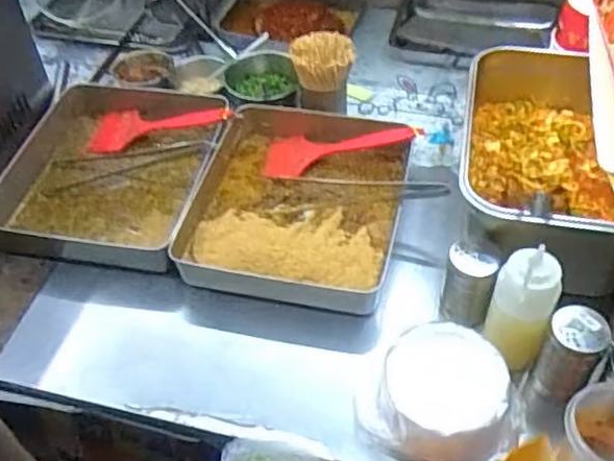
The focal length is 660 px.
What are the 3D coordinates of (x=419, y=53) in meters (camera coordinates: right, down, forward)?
(0.202, -0.317, 1.191)

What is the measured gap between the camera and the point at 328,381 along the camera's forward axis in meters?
0.797

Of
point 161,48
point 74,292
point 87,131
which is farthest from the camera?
point 161,48

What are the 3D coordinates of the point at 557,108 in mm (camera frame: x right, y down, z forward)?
(386, -187, 1023)

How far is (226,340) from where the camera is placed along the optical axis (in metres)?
0.838

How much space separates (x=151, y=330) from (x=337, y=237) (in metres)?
0.276

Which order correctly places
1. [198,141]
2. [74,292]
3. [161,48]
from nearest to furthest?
[74,292]
[198,141]
[161,48]

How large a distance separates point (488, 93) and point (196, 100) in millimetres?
467

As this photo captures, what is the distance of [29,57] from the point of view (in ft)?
3.859

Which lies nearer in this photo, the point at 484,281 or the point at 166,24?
the point at 484,281

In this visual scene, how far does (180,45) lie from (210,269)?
0.582 m

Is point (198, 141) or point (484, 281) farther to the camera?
point (198, 141)

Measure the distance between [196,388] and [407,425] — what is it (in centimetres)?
26.3

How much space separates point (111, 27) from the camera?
132.1 cm

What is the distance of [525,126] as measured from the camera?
1013mm

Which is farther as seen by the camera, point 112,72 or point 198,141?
point 112,72

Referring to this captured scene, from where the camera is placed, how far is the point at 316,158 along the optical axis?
1.033 m

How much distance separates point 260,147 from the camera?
1066 millimetres

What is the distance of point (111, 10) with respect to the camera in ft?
4.346

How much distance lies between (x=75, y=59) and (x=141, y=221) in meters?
0.486

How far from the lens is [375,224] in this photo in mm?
946

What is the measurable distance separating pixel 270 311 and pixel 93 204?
0.343m

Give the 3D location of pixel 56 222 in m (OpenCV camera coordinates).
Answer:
(-0.376, -0.012, 0.997)
